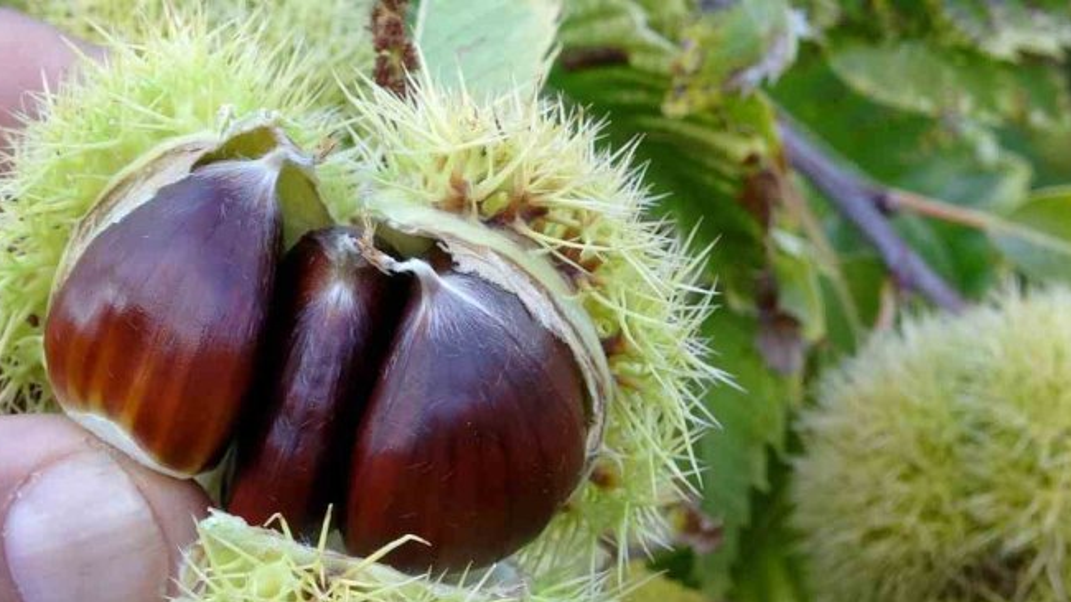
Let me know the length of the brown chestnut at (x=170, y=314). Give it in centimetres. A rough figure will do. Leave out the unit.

3

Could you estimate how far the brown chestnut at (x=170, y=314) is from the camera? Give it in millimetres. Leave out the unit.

177

